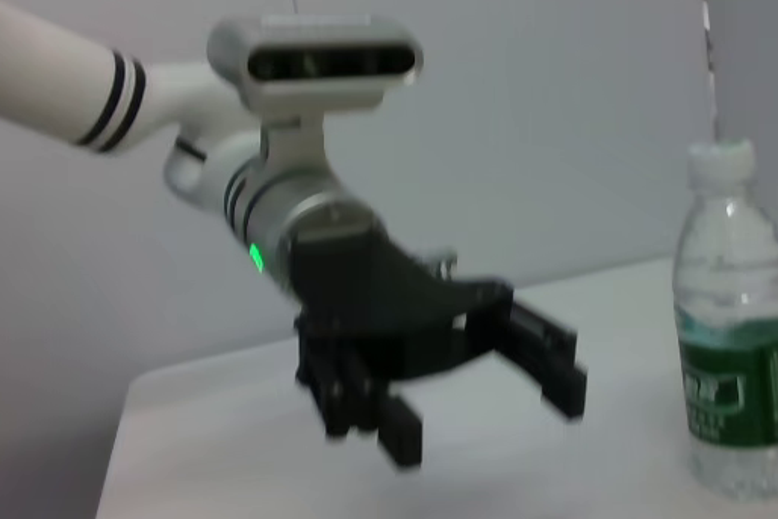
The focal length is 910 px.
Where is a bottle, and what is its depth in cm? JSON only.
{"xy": [736, 327], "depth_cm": 43.8}
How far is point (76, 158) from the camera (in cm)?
78.7
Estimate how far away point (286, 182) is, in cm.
41.4
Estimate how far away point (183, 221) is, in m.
0.824
